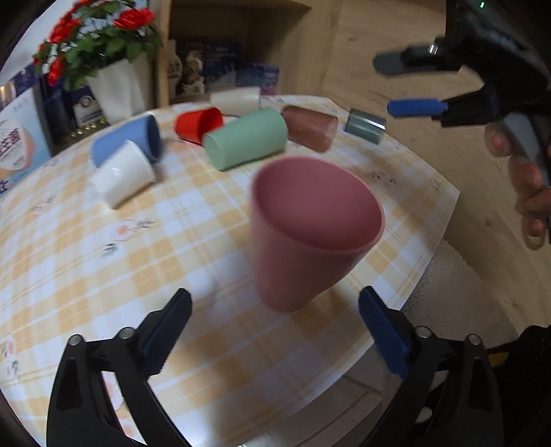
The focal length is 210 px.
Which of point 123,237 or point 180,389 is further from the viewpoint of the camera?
point 123,237

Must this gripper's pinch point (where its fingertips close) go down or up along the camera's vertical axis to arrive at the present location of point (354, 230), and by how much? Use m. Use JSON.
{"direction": "up", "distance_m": 0.034}

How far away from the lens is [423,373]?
0.043 meters

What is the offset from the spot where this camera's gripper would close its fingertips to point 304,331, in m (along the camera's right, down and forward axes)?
(0.024, 0.047, 0.022)

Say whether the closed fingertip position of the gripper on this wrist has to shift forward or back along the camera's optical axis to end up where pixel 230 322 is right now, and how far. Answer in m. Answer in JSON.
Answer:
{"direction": "forward", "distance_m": 0.020}

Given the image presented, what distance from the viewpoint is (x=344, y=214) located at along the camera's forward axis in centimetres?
12.7

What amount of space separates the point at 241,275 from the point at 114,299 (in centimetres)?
12.0

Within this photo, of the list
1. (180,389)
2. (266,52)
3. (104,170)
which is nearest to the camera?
(180,389)

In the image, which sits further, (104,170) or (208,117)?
(208,117)

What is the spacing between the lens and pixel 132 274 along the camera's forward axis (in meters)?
0.158

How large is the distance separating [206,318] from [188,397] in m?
0.067

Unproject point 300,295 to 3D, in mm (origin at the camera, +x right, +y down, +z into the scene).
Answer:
(16, 39, 119)

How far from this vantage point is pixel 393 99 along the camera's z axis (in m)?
0.455

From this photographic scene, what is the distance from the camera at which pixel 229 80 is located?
67.3cm

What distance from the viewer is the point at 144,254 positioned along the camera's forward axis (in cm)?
17.4

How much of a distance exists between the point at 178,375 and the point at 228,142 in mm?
245

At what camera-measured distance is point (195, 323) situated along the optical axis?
0.473ft

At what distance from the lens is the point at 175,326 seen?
0.087 meters

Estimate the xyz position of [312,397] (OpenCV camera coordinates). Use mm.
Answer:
(28, 124, 118)

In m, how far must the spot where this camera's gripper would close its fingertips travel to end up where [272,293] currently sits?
0.008

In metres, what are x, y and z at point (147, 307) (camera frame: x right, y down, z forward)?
(-0.104, 0.065, 0.143)

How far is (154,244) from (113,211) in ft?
0.280

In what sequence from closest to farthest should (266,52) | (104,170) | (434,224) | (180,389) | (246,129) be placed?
1. (180,389)
2. (104,170)
3. (246,129)
4. (434,224)
5. (266,52)

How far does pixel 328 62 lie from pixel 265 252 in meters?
0.756

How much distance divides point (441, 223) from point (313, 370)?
31.7 centimetres

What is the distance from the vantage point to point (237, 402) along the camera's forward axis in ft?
0.360

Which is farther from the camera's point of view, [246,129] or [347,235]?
[246,129]
